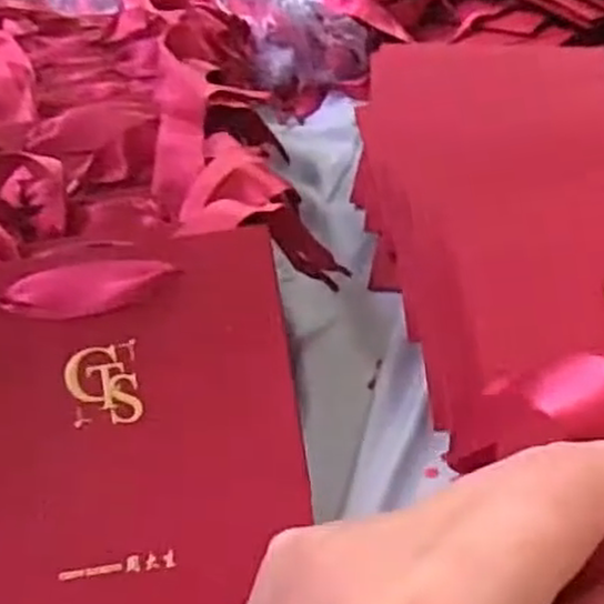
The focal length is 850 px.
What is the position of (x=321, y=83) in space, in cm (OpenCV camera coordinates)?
(1.4, -15.6, 60.5)

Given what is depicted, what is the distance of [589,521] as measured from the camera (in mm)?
143

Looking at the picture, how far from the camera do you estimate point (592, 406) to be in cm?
17.6

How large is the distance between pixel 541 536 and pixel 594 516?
0.012 meters

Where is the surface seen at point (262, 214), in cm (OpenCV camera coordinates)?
(-1.6, -3.5, 33.6)

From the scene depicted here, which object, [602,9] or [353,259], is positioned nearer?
[353,259]

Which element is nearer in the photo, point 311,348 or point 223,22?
point 311,348

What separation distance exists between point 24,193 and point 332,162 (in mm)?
201

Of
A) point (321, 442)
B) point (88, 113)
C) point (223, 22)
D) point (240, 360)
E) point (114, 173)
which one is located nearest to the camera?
point (240, 360)

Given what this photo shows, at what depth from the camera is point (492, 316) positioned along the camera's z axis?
0.345 meters

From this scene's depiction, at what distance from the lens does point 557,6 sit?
0.585 metres

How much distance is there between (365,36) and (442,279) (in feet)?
0.945

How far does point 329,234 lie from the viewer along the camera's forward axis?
0.462 meters

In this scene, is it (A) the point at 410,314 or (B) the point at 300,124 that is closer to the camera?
(A) the point at 410,314

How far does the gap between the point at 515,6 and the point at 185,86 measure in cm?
31.2

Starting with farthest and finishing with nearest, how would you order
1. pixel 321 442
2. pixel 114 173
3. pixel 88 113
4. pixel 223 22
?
1. pixel 223 22
2. pixel 88 113
3. pixel 114 173
4. pixel 321 442

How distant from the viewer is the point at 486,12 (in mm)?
612

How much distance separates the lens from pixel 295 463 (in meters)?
0.314

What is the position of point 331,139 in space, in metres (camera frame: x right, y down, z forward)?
(0.019, -0.106, 0.551)

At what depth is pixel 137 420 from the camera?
319 millimetres

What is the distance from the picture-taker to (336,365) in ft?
1.310

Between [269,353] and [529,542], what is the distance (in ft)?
0.632

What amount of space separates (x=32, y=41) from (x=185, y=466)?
13.83 inches
